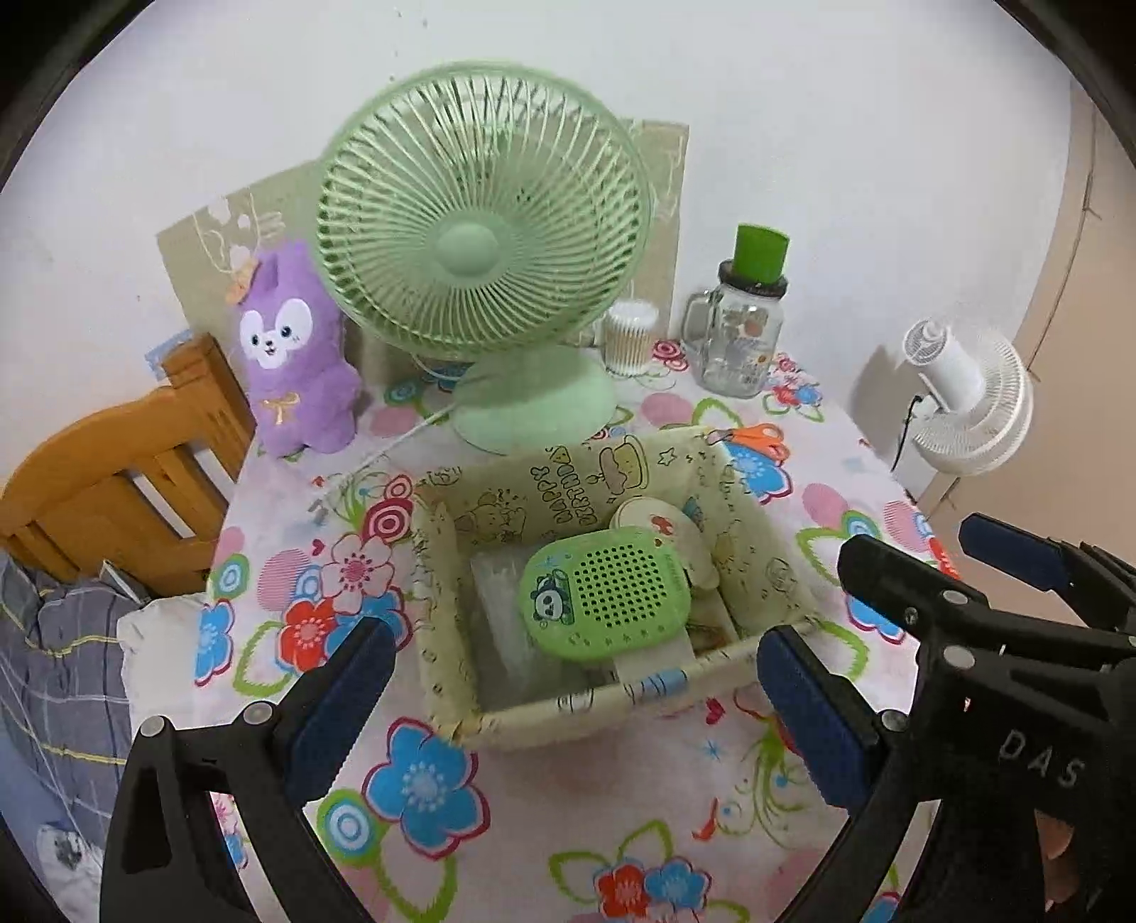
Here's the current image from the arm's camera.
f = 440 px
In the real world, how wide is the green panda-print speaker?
9 cm, roughly.
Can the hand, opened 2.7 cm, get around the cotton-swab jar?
No
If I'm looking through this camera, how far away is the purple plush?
The camera is 35 cm from the purple plush.
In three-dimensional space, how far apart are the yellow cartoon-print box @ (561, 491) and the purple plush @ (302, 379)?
About 28 cm, straight-line.
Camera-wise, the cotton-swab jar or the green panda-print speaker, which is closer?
I'd say the green panda-print speaker.
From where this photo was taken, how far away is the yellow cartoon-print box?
It's about 29 cm away.
